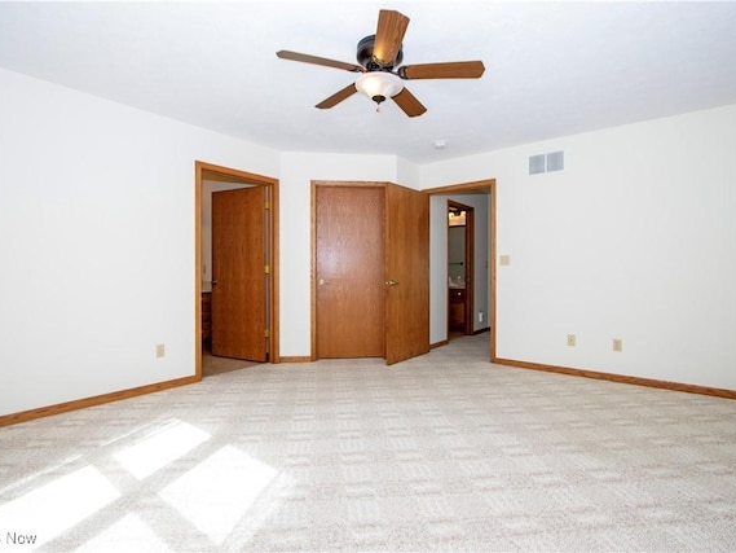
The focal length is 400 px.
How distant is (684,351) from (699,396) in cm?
39

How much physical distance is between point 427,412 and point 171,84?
3127 mm

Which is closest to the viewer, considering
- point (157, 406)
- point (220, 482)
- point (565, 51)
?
point (220, 482)

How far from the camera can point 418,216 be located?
5068 mm

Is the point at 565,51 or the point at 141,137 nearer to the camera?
the point at 565,51

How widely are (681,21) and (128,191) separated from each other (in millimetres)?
4043

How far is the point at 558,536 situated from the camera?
1.59 meters

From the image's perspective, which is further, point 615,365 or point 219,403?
point 615,365

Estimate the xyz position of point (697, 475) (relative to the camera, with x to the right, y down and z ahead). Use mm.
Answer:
(1715, 1036, 2032)

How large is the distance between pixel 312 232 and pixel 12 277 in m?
2.70

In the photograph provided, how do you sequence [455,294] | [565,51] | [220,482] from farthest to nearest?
[455,294]
[565,51]
[220,482]

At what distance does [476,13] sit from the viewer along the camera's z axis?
211 centimetres

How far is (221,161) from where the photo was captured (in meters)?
4.16

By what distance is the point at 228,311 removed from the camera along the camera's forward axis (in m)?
5.00

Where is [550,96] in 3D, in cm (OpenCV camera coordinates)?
(146, -144, 315)

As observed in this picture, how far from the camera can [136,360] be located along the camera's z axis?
11.5 feet

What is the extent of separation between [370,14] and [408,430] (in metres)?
2.50

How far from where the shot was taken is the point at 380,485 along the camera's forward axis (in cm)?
200

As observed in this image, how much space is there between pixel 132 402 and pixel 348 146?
3243 millimetres

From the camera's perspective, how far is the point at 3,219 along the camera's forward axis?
2796 millimetres

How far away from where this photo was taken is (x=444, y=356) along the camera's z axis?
5.04 meters

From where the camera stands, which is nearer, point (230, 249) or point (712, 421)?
point (712, 421)

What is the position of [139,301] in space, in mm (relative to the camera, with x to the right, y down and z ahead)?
(-1994, 215, 3531)
